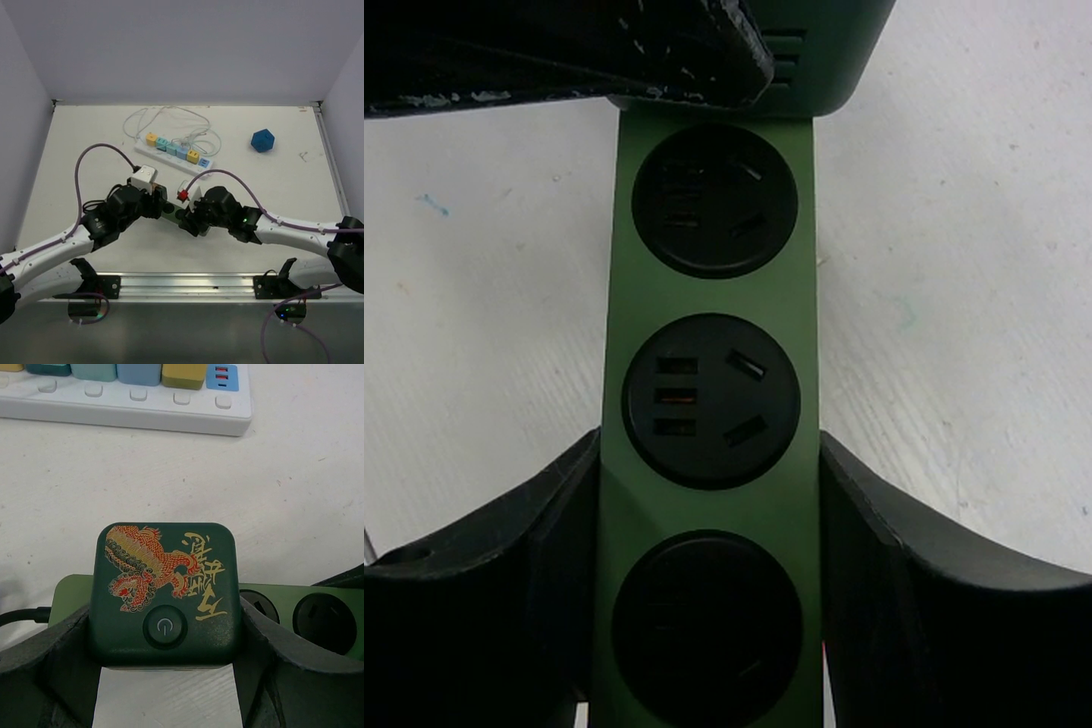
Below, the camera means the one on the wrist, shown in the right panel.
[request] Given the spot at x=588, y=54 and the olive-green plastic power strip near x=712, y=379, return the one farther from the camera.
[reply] The olive-green plastic power strip near x=712, y=379
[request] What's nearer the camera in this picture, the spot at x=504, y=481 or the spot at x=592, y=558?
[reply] The spot at x=592, y=558
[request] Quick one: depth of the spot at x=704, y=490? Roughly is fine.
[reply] Around 5 inches
